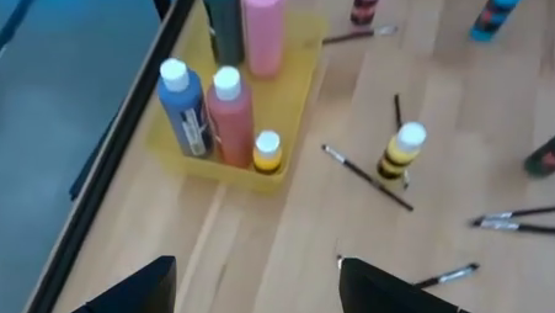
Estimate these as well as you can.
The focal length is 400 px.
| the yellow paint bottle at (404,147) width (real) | 1.3 in |
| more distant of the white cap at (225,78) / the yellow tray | the yellow tray |
